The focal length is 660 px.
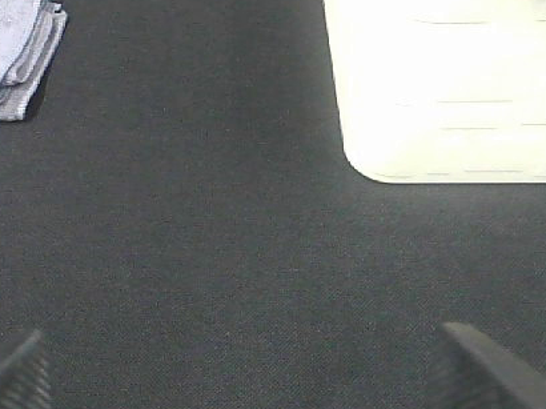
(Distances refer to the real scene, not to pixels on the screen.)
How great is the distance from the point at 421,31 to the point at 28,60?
0.330 m

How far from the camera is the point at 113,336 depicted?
39.3 centimetres

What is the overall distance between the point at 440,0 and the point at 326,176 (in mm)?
166

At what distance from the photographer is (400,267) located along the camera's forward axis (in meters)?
0.431

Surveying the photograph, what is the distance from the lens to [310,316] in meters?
0.406

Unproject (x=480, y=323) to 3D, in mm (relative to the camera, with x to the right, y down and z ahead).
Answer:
(123, 71, 408)

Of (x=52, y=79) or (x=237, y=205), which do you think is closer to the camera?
(x=237, y=205)

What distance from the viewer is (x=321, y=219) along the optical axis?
45.5 centimetres

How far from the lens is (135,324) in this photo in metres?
0.398

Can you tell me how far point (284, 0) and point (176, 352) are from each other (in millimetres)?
364

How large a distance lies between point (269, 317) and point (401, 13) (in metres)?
0.189

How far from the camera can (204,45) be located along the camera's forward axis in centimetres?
57.2

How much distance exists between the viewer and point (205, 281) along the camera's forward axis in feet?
1.377

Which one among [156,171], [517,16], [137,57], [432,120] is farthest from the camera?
[137,57]

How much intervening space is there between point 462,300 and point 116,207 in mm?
235

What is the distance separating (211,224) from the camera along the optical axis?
44.9cm

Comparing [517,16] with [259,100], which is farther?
[259,100]

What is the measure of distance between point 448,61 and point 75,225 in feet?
0.846

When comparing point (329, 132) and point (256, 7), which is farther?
point (256, 7)

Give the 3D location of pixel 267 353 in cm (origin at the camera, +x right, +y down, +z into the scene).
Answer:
(-0.4, 8.7, 38.9)

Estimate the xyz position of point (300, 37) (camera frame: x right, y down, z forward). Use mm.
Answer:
(24, -145, 583)

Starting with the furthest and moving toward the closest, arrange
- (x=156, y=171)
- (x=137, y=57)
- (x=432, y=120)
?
(x=137, y=57) > (x=156, y=171) > (x=432, y=120)

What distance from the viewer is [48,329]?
0.394m
